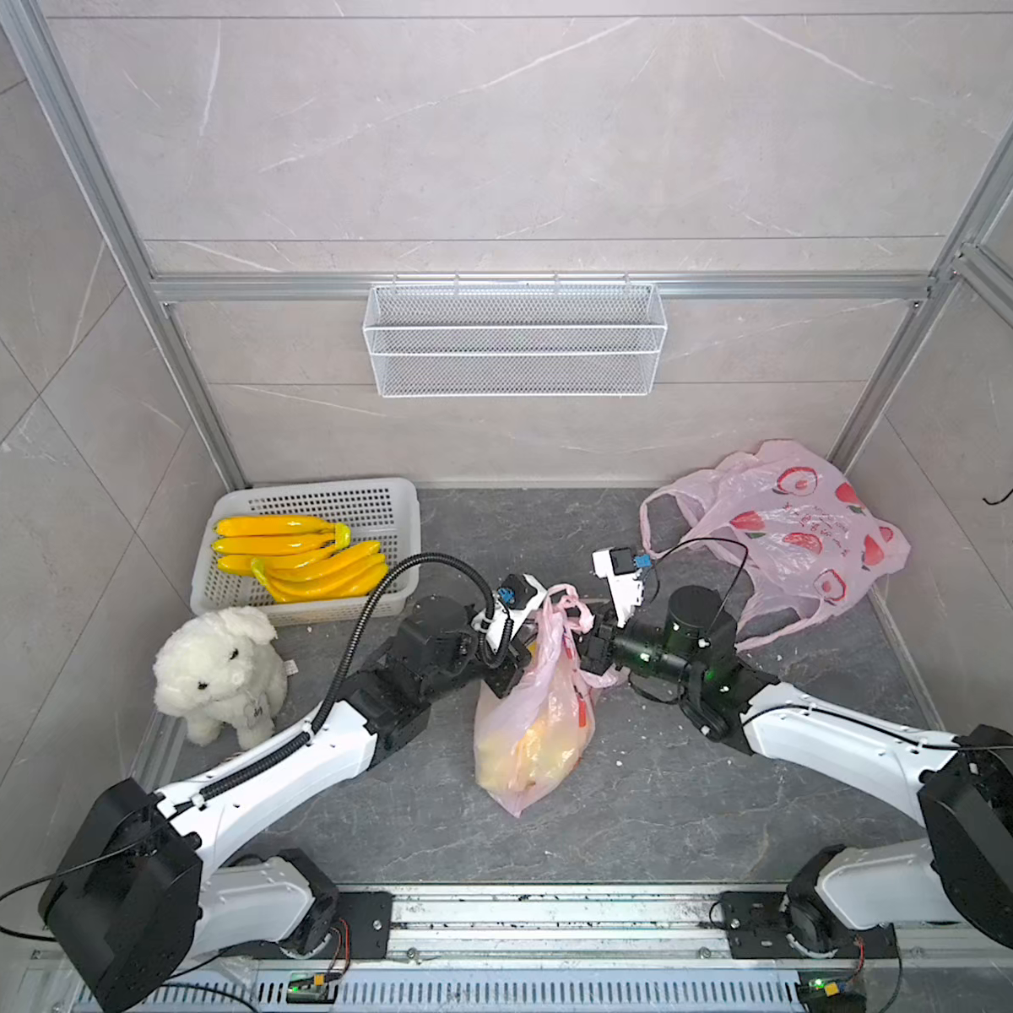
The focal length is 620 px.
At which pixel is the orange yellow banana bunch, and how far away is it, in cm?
(295, 560), 106.9 cm
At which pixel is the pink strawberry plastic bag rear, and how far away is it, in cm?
(802, 538), 104.1 cm
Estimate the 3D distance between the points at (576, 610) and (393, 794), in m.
0.376
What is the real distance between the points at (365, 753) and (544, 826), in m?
0.381
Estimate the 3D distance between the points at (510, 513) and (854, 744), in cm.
75.6
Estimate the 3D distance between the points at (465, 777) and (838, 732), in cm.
50.9
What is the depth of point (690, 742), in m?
0.903
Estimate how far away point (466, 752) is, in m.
0.891
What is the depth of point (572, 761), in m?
0.788
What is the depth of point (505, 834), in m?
0.820
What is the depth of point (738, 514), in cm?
110.6
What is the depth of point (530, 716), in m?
0.743
